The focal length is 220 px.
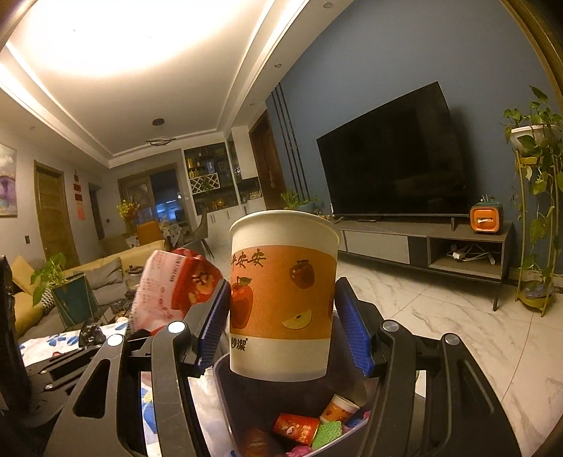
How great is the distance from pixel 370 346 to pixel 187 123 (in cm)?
452.4

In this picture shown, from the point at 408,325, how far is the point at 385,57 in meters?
1.818

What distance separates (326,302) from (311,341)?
0.021 m

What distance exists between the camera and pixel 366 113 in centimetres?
145.1

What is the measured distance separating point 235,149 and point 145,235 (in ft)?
8.492

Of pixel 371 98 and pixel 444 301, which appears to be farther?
pixel 371 98

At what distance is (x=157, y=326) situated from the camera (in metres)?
0.151

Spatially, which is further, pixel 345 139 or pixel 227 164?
pixel 227 164

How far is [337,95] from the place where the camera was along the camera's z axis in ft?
5.962

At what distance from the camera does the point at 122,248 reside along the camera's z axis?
242.8cm

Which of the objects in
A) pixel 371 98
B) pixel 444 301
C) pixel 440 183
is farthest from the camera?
pixel 371 98

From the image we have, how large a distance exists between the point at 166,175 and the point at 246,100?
2535 mm

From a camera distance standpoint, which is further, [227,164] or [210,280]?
[227,164]

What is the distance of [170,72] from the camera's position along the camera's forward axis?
1.954m

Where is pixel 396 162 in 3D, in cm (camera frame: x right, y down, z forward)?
(80.8, -46.6, 137.4)

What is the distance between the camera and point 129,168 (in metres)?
4.010

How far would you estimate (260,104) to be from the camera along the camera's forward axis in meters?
3.327

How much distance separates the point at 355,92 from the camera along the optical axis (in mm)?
1609

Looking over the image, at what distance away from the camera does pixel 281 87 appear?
267.7 cm

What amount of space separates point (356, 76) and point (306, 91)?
32.93 inches

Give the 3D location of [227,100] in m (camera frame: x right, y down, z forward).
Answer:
(-0.928, -2.191, 3.258)

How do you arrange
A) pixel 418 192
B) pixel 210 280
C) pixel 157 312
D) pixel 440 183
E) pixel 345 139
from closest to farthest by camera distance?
pixel 157 312 < pixel 210 280 < pixel 440 183 < pixel 418 192 < pixel 345 139

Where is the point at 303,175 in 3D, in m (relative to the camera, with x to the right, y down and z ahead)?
(0.293, -0.700, 2.871)
